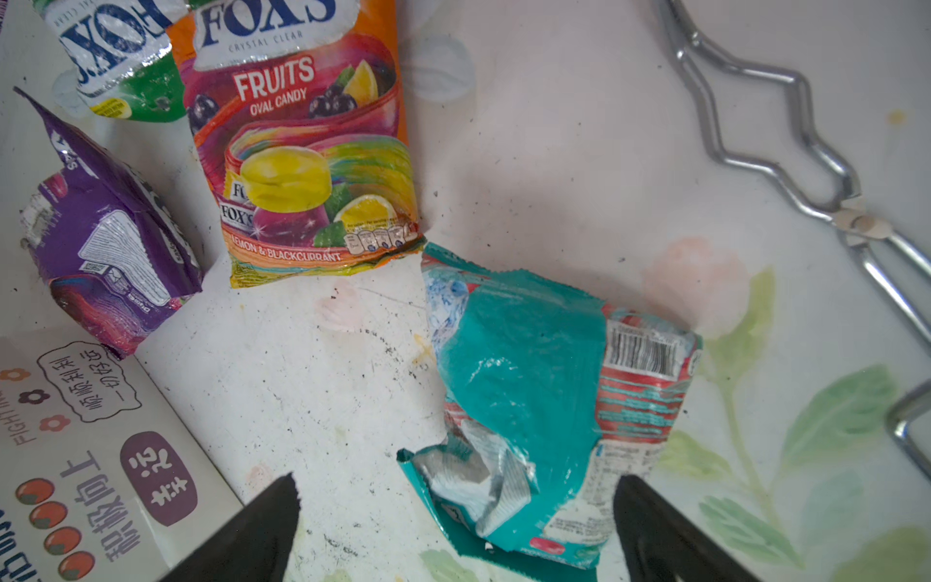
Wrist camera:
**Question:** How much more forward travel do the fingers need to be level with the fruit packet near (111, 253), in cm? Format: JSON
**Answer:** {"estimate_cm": 15.3}

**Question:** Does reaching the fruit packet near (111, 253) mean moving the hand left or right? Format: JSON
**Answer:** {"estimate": "left"}

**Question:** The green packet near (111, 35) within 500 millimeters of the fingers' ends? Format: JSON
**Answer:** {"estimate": true}

